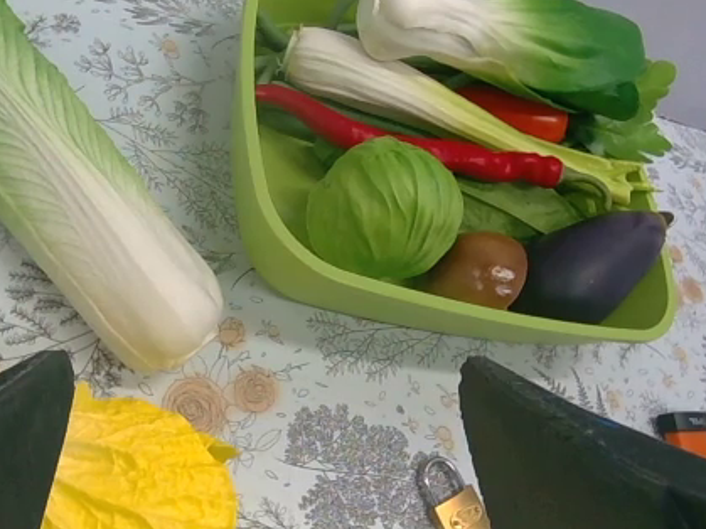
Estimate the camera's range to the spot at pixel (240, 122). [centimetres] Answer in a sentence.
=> Relative to the camera, the spot at pixel (240, 122) sits at a depth of 39.0 cm.
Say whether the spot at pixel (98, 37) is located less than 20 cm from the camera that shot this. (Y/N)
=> N
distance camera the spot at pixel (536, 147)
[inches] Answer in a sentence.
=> In this image, the depth of the spot at pixel (536, 147) is roughly 20.7 in.
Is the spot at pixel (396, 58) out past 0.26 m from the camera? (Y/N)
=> Y
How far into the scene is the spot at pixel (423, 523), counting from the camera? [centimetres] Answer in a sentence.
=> The estimated depth of the spot at pixel (423, 523) from the camera is 42.1 cm.
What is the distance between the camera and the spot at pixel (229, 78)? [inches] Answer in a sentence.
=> From the lens, the spot at pixel (229, 78) is about 19.7 in away.
